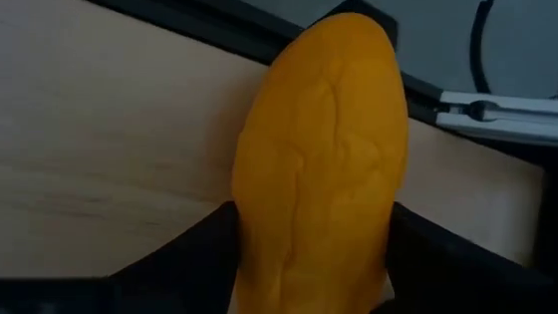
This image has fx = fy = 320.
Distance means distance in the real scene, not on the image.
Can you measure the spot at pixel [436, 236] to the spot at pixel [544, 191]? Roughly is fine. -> Just about 169 mm.
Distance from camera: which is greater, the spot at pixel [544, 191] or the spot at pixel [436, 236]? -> The more distant is the spot at pixel [544, 191].
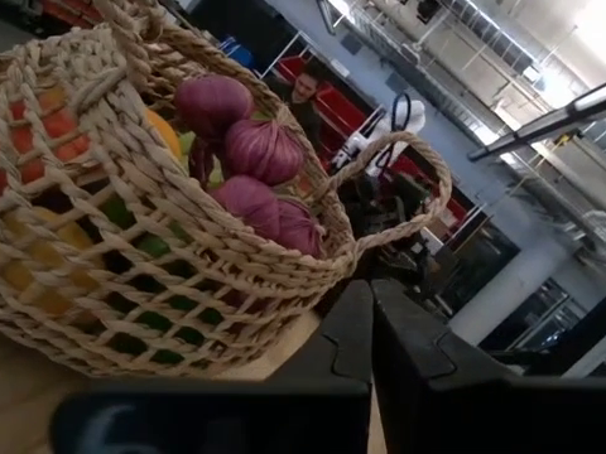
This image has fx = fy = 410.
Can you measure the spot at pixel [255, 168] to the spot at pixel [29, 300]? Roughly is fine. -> Just about 144 mm.
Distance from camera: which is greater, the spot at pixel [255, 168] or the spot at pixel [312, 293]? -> The more distant is the spot at pixel [312, 293].
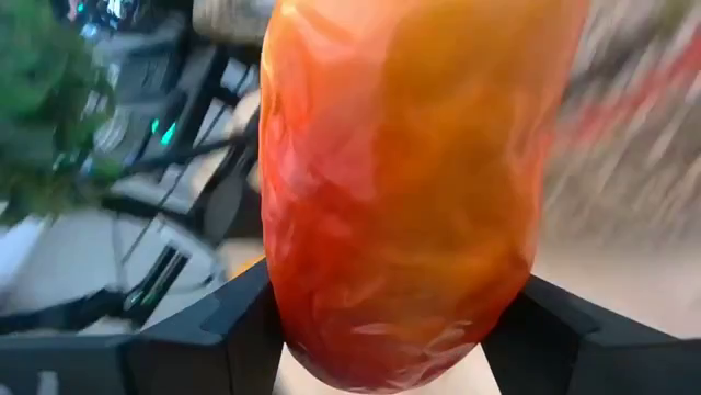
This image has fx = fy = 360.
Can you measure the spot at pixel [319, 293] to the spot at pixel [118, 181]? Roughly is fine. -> Just about 594 mm.
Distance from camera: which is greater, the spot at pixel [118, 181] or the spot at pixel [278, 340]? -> The more distant is the spot at pixel [118, 181].
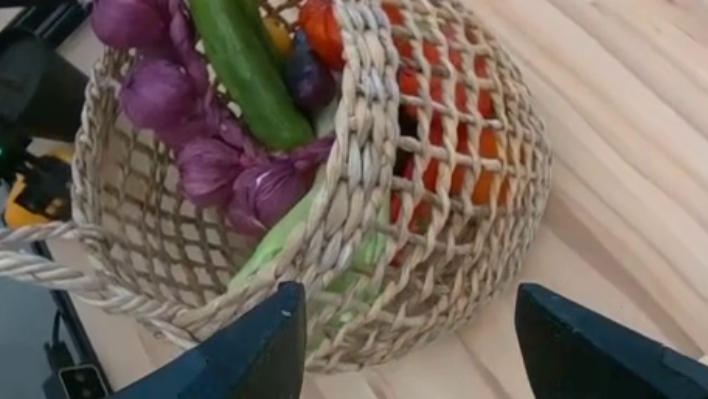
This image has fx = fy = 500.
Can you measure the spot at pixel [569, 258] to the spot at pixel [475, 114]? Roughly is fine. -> Just about 189 mm.
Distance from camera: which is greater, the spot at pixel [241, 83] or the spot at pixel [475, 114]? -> The more distant is the spot at pixel [241, 83].
